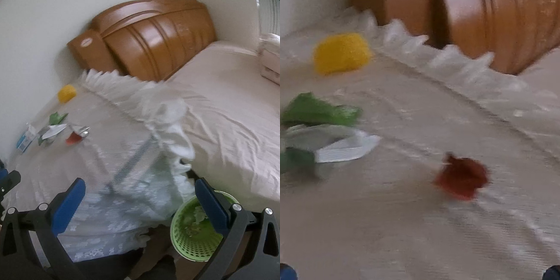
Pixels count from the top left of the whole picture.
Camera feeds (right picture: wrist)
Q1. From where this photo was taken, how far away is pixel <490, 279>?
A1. approx. 21.8 centimetres

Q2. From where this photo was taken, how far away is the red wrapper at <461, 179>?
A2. approx. 26.7 centimetres

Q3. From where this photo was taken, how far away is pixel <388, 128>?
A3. approx. 34.0 centimetres

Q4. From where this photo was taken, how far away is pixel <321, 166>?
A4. approx. 29.5 centimetres

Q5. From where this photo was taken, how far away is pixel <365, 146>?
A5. approx. 28.6 centimetres

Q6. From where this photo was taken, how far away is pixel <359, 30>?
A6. approx. 52.1 centimetres

